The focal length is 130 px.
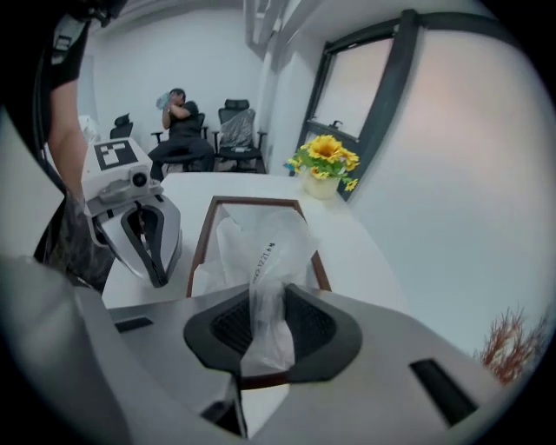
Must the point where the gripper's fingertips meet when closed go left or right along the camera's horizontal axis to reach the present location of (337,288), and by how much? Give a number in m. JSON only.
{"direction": "right", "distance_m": 0.112}

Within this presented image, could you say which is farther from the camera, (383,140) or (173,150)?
(173,150)

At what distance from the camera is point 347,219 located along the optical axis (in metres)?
0.350

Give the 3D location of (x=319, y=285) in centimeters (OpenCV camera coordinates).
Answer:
(4.1, 6.4, 12.2)

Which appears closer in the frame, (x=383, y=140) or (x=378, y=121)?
(x=378, y=121)

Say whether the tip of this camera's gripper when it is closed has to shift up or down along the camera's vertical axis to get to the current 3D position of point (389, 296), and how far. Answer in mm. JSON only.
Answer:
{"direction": "down", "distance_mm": 103}

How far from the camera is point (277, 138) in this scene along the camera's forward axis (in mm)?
1338

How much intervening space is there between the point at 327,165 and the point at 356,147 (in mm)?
520

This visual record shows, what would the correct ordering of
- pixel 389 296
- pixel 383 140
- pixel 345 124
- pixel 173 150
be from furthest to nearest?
pixel 173 150 → pixel 345 124 → pixel 383 140 → pixel 389 296

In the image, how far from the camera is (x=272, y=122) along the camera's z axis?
5.044 feet

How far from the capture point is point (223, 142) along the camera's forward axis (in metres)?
1.555

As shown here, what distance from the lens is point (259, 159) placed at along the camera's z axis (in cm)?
227.5

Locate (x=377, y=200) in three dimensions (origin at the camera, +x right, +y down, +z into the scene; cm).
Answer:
(54.1, -11.6, 61.6)

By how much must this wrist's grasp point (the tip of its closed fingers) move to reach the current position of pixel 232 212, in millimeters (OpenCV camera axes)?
(-54, -65, 62)

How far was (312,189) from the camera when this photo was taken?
1.279ft

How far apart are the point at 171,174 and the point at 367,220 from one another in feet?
3.158

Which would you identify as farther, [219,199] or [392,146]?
[392,146]

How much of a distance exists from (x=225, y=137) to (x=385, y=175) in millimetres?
1835

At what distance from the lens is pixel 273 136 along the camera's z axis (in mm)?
1504

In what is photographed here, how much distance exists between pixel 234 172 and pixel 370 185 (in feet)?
5.710

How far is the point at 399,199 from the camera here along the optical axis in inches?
19.42

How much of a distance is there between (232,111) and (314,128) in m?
1.219

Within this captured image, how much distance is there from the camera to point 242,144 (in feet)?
5.480

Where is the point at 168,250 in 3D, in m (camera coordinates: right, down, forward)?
(-0.097, 0.026, 0.094)

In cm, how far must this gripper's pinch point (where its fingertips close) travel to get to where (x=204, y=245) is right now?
7.9

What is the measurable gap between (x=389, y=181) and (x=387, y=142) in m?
0.206

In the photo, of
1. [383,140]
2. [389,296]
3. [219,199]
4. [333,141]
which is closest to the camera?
[219,199]
